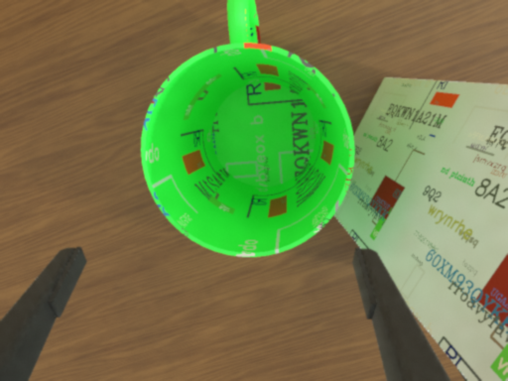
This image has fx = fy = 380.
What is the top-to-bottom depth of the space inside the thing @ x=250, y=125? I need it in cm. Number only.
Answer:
11.1
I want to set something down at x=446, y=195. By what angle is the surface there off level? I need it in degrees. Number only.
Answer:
78
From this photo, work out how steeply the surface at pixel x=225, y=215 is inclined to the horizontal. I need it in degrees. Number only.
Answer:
87
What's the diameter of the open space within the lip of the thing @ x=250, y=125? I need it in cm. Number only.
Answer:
9.1
